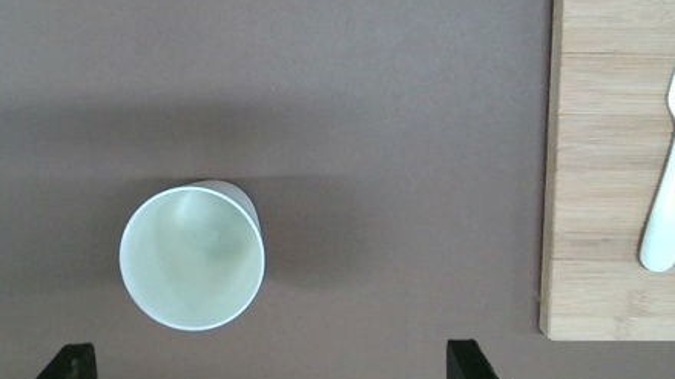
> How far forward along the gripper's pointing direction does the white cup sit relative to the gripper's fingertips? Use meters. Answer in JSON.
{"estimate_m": 0.214}
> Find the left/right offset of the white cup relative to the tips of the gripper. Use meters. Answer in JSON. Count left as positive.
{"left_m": 0.063}
